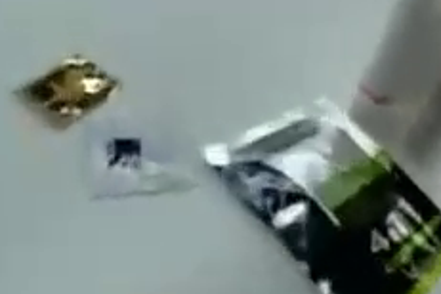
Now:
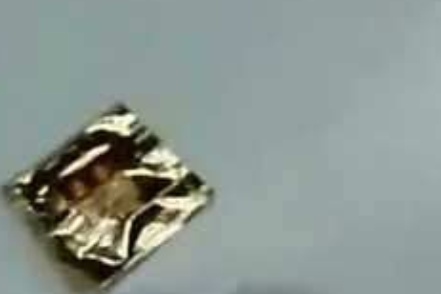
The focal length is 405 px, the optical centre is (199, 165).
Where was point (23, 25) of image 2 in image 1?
[15, 21]
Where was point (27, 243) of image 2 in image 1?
[29, 112]
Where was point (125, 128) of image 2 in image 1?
[79, 62]
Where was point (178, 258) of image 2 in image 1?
[107, 109]
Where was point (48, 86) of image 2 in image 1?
[35, 48]
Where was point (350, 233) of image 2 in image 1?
[193, 97]
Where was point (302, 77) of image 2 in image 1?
[173, 37]
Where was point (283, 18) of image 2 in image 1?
[165, 11]
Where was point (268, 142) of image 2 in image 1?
[152, 64]
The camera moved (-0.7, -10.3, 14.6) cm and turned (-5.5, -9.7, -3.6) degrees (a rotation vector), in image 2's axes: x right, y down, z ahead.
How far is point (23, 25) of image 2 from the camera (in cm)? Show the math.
Match in image 1: (15, 21)
Lens distortion: too large to triangulate
Depth ≈ 21.3 cm
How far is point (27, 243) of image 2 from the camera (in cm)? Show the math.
Match in image 1: (29, 112)
Lens distortion: too large to triangulate
Depth ≈ 14.3 cm
